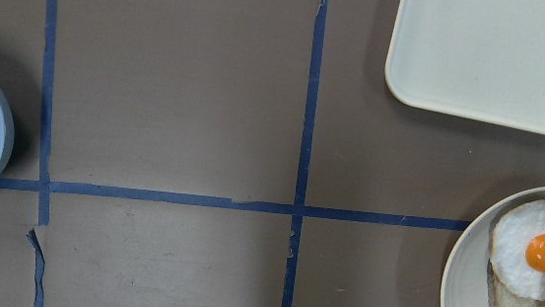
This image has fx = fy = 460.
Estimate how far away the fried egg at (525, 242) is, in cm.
42.6
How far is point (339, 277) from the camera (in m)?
0.44
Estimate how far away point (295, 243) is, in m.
0.44
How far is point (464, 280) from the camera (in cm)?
43.8
